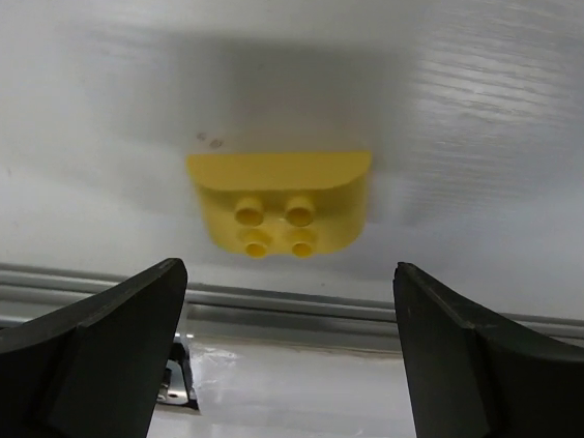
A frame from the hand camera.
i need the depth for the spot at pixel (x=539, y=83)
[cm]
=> About 11.6 cm
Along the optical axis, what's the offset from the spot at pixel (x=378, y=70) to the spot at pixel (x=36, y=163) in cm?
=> About 3.0 cm
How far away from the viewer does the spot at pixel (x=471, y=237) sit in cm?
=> About 16.4 cm
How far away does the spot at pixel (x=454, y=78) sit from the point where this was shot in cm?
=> About 11.7 cm
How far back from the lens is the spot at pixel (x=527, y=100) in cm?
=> About 12.0 cm
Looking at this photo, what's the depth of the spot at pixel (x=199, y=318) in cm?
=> About 22.3 cm
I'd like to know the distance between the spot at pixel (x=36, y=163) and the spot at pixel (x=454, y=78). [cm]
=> About 14.3 cm
